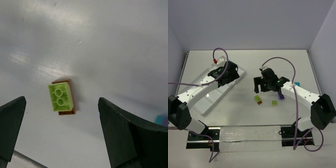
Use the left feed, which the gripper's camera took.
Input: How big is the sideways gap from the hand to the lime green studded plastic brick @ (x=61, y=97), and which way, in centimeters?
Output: 0.3 centimetres to the left
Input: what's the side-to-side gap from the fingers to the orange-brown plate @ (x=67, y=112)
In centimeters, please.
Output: 0.7 centimetres to the right
